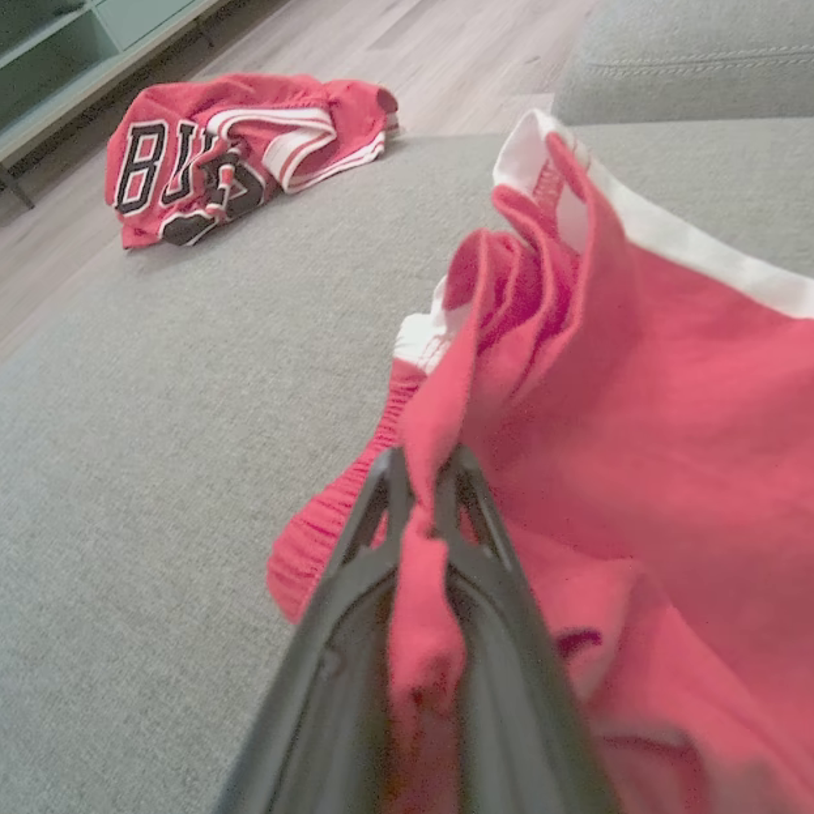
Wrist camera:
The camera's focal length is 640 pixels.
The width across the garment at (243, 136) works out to 9.1 cm.
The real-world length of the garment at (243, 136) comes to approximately 18.4 cm.
